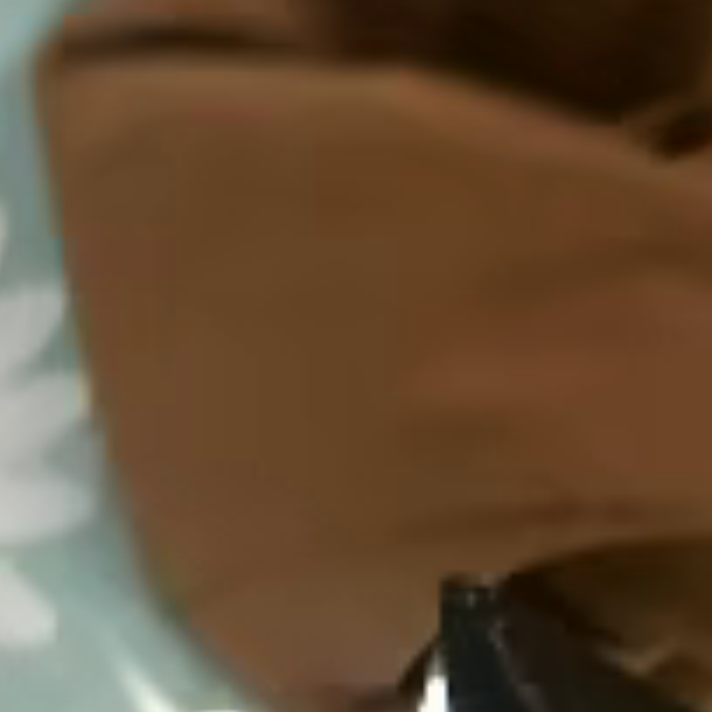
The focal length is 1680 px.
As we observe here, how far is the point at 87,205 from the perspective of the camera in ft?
0.947

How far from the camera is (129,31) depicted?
0.292 metres

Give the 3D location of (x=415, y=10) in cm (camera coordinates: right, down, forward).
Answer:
(1.1, -6.6, 32.2)

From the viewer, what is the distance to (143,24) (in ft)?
0.958

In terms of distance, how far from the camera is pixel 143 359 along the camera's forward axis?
11.65 inches

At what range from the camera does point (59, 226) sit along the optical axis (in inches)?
11.47

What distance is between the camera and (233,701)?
1.093 ft

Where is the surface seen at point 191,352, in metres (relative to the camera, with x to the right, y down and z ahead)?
(-0.029, -0.001, 0.294)

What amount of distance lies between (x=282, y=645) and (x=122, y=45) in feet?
0.381

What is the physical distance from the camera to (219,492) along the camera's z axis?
302 mm

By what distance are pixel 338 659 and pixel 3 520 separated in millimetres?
71

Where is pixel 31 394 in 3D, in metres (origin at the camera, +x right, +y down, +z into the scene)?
(-0.058, 0.007, 0.295)

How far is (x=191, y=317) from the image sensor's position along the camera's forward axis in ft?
0.958

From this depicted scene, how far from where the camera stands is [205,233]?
0.287 m
